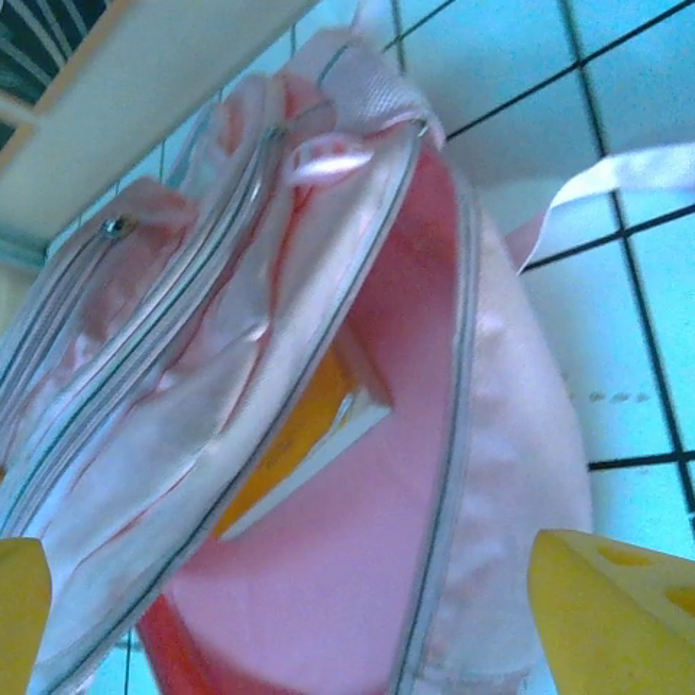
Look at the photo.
### For horizontal alignment with the stationary gripper, must the loose strap located at (634, 180) be moved to the left? Return a boolean.
True

### To be placed on the yellow booklet located at (301, 436), does the loose strap located at (634, 180) have to go down or up in the frame?
Down.

### Looking at the picture, are the fingertips to the right or to the left of the yellow booklet located at (301, 436)?
Left.

